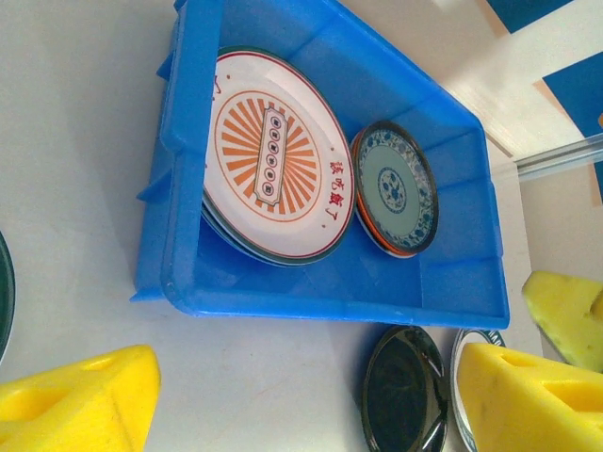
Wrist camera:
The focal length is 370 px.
Regarding the picture, is the blue plastic bin at x=450, y=286 down or up from the blue-patterned plate at x=394, y=178? Answer: Down.
which direction should the gripper slide sideways so it gets farther from the blue-patterned plate at x=394, y=178? Answer: Left.
Sideways direction to move the gripper toward the blue plastic bin at x=450, y=286? Answer: Right.
